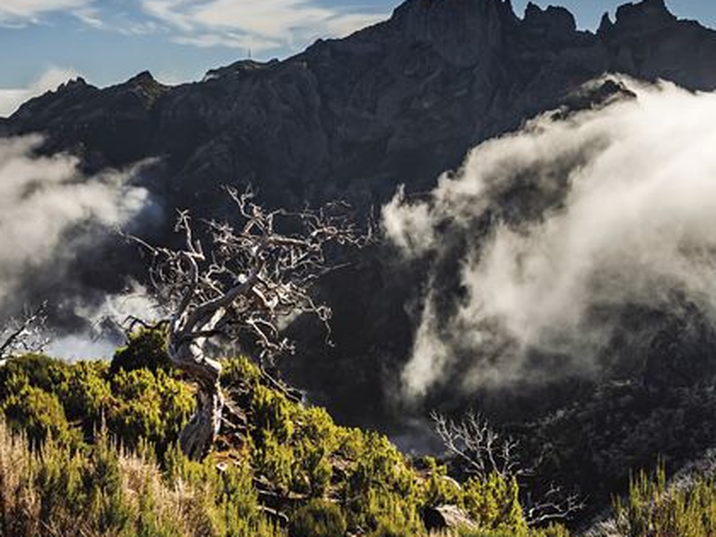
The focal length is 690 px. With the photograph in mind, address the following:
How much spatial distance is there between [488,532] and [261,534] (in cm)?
371

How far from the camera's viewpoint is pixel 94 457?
8.37 metres

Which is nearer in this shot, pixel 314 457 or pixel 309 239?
pixel 314 457

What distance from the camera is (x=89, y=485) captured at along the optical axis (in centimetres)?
796

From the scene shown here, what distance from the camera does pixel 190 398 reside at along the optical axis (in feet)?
61.2

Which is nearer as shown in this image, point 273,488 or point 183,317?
point 273,488

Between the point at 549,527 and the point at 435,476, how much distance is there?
5871 millimetres

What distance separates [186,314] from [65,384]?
3755 mm

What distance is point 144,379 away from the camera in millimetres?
19122

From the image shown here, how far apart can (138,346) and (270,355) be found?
601cm

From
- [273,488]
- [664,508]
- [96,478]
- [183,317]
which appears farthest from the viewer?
[183,317]

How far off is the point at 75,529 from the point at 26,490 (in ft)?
2.40

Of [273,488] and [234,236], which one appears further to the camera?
[234,236]

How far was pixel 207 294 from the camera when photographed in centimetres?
1982

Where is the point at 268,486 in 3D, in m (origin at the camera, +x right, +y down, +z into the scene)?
(-1.63, 4.08, 13.17)

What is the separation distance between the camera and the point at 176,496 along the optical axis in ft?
25.9

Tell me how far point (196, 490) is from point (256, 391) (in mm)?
11823

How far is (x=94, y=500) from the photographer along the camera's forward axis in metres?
7.49

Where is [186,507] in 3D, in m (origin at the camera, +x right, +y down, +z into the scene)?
(-1.89, 2.68, 8.04)

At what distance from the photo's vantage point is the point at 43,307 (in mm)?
47208

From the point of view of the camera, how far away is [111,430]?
613 inches

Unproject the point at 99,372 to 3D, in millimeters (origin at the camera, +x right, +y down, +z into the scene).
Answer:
(-7035, 2872, 20027)

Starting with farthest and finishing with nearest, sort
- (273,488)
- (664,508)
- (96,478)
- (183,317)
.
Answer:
(183,317) > (273,488) > (96,478) > (664,508)
